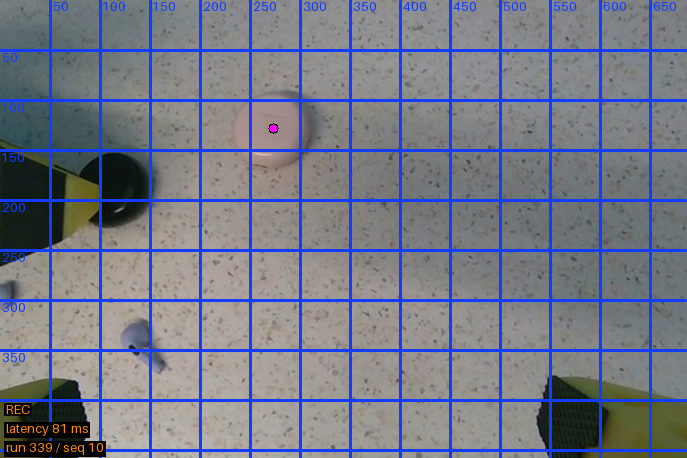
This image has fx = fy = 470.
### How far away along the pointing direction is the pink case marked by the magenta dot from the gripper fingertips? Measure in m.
About 0.220 metres

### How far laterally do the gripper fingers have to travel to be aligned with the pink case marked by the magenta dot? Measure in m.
0.021 metres left

